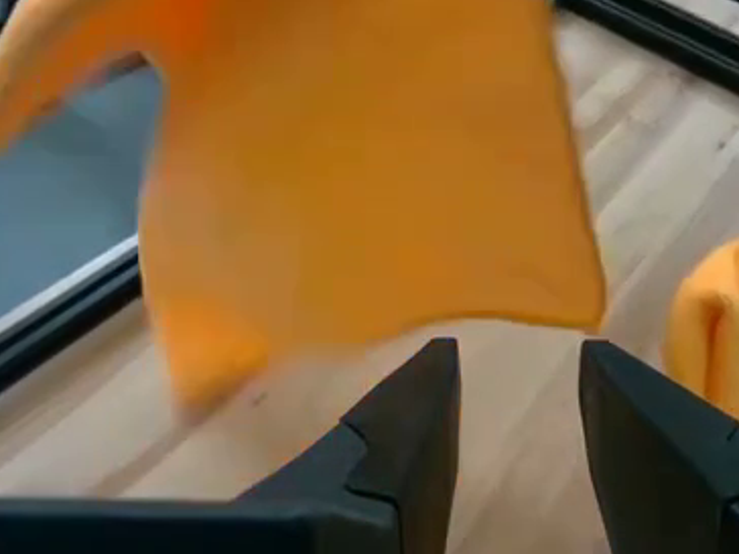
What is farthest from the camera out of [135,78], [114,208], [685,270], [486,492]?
[135,78]

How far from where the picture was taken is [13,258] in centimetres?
156.9

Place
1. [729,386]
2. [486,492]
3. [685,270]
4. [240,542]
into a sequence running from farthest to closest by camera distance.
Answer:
[685,270] → [486,492] → [729,386] → [240,542]

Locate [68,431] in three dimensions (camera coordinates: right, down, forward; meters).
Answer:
(-0.161, 0.084, 0.386)

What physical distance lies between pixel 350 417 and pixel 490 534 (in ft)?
1.01

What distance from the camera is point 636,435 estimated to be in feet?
0.25

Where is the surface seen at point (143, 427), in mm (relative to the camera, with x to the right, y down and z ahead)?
(-123, 83, 387)

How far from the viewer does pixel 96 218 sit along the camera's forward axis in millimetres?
1647

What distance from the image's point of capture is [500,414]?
0.40 meters

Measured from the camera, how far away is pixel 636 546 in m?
0.08

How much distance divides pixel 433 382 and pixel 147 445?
0.33 meters

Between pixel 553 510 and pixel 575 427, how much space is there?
0.06 m

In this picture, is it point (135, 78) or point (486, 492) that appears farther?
point (135, 78)

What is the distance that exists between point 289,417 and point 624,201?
313mm

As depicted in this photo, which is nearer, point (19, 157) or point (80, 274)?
point (80, 274)

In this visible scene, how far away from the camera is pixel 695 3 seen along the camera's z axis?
0.70 m

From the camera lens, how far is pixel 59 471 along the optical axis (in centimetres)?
37.2

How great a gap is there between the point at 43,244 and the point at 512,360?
1.44m

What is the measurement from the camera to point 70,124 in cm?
185.1

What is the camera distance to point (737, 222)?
501mm

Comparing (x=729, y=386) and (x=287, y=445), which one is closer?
(x=729, y=386)

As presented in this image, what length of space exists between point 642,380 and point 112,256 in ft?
1.39

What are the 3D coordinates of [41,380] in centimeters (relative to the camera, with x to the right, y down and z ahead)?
(-18.3, 5.8, 40.4)
